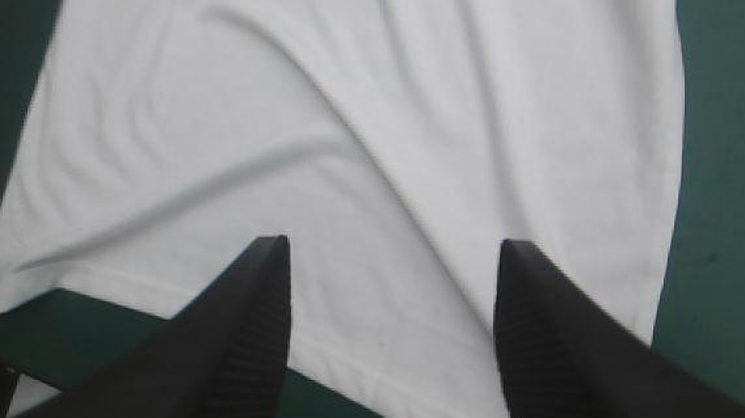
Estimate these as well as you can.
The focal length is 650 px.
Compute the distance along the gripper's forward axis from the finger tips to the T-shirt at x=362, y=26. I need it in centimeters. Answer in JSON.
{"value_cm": 32.8}

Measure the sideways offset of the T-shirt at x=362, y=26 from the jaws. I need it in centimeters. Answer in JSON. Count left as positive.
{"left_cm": 1.8}

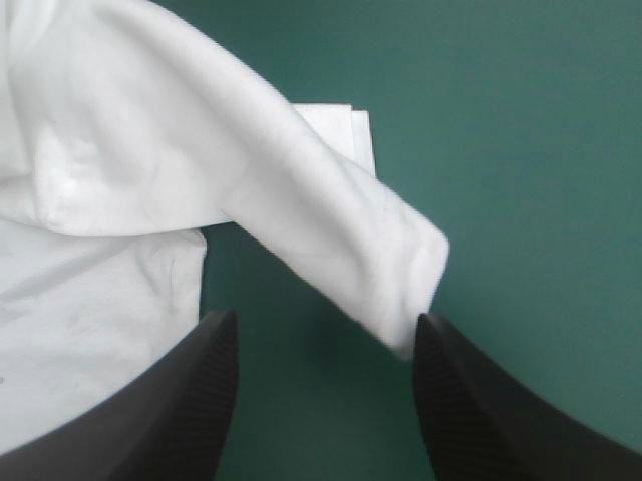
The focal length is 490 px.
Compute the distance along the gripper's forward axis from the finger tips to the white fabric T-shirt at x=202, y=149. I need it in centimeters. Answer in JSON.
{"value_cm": 8.0}

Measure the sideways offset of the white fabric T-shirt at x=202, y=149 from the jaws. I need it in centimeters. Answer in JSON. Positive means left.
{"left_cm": 4.6}

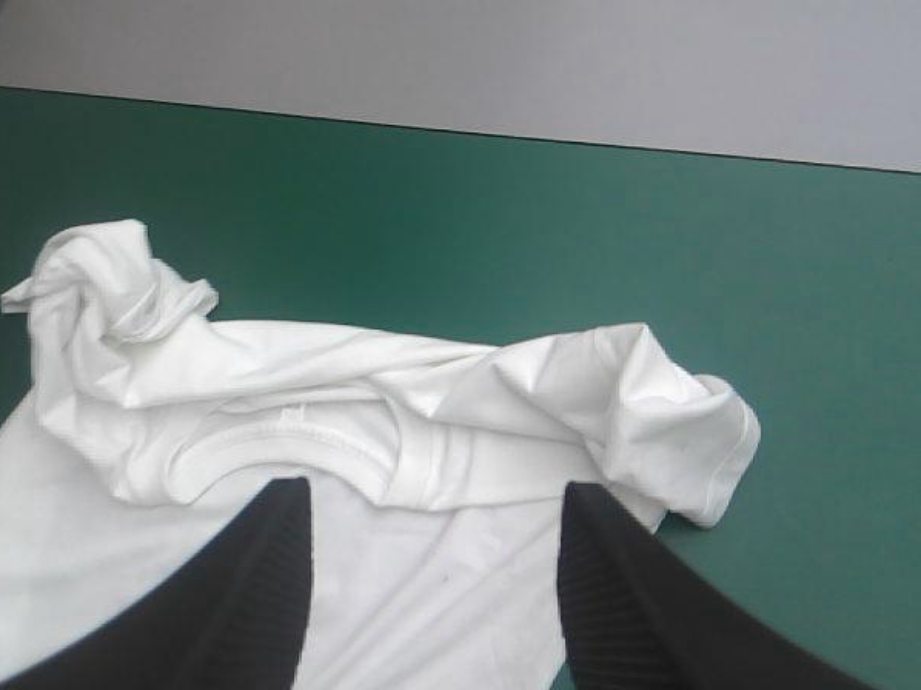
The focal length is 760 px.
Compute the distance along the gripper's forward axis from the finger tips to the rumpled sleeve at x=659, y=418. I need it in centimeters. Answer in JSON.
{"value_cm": 22.1}

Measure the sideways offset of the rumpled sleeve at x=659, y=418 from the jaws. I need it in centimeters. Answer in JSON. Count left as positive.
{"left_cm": -10.8}

